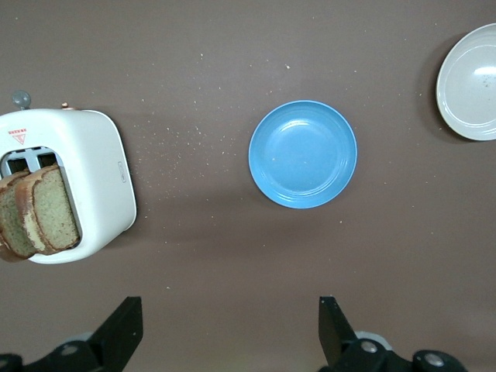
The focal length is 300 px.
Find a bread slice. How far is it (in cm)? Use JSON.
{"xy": [42, 201], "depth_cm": 36.6}
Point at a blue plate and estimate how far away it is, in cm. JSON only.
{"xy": [302, 154], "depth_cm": 56.4}
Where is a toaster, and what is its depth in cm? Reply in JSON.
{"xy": [80, 139], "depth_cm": 42.1}
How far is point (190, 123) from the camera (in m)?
0.556
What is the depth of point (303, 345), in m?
0.657
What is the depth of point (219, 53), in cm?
53.2
